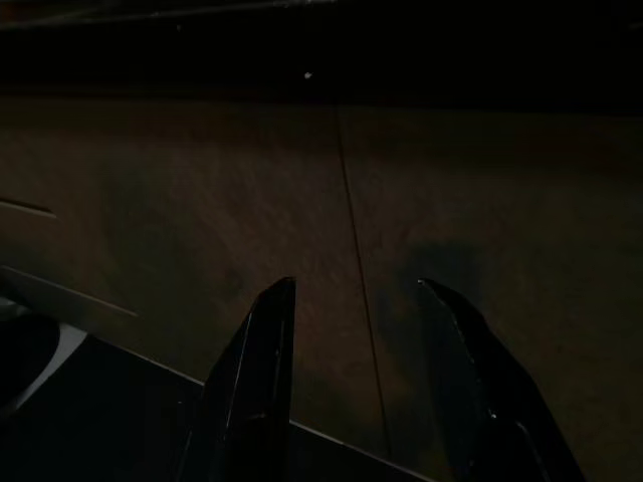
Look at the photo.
The nearer to the camera, of the point at (335, 241) and the point at (382, 162), is the point at (382, 162).
The camera sees the point at (308, 219) at a depth of 37.1cm.
Relative to the camera, the point at (475, 261) sits at a depth of 30.4cm.
The distance from the camera to the point at (388, 195) is 30.7cm.
Looking through the camera, the point at (469, 279) is about 31.9cm away.
The estimated depth of the point at (215, 167) from the camera is 38.8cm.
